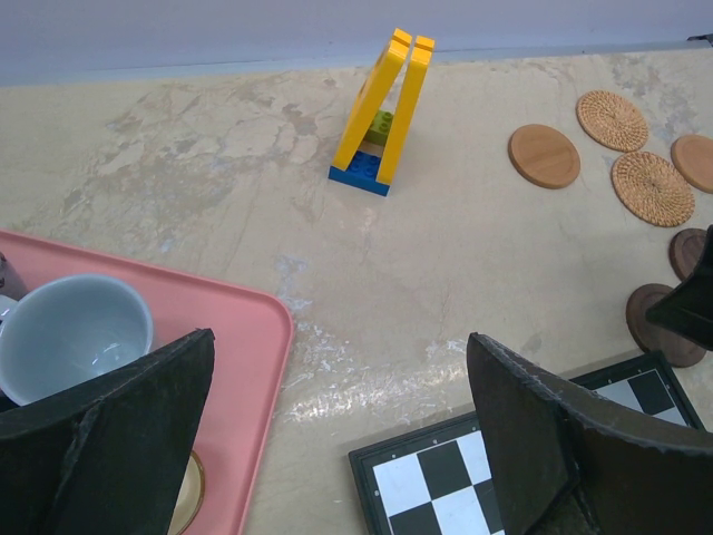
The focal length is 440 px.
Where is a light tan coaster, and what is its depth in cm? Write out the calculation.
Location: (613, 122)
Opposite edges: (577, 103), (647, 138)
Span in pixels = √((647 − 577)² + (138 − 103)²) = 78 px
Physical span ≈ 10.2 cm
Depth = focal length × physical span ÷ span in pixels = 440 × 10.2 ÷ 78 = 57.5 cm
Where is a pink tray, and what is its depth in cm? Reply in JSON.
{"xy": [251, 323], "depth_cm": 37.6}
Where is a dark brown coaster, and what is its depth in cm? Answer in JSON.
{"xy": [686, 244], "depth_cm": 49.5}
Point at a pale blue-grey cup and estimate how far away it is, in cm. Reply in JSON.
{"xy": [78, 328], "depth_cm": 30.5}
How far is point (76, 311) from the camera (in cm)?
29.4
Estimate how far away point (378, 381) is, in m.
0.378
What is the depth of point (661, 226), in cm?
50.5
